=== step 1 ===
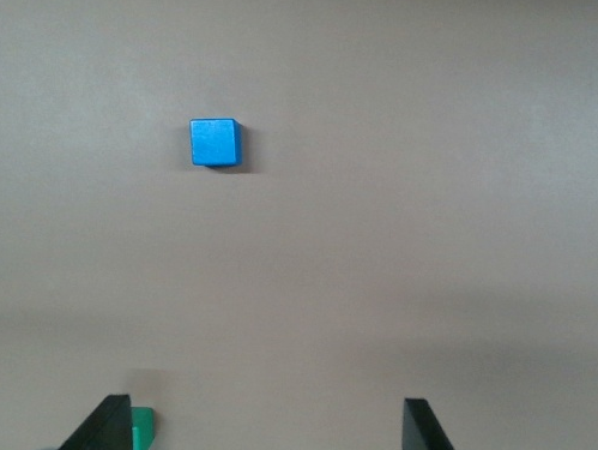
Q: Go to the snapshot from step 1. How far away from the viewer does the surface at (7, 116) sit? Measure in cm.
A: ~55.9 centimetres
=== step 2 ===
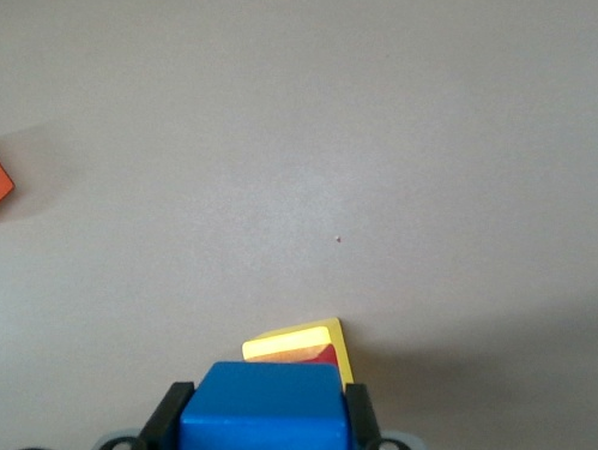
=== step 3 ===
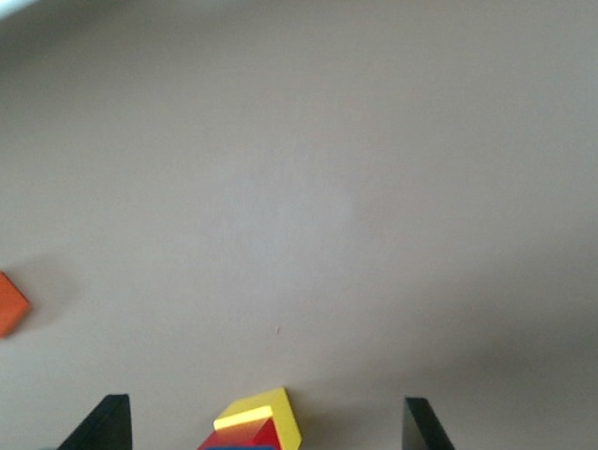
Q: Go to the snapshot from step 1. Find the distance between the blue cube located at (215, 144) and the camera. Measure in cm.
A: ~51.4 centimetres
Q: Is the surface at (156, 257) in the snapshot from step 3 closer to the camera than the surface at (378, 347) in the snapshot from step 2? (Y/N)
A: N
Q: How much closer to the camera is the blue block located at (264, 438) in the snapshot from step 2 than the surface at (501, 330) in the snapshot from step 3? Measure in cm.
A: 23.6 centimetres
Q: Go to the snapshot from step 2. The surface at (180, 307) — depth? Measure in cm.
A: ~31.4 centimetres
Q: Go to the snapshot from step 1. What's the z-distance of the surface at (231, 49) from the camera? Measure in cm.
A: ~54.7 centimetres
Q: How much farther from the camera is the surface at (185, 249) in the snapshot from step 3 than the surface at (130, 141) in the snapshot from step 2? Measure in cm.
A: 8.1 centimetres
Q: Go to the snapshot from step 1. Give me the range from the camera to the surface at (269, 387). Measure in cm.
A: ~59.1 centimetres
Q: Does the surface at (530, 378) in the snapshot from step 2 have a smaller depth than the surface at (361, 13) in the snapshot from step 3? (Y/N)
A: Y
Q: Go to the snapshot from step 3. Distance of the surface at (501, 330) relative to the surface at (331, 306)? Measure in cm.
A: ~13.7 centimetres
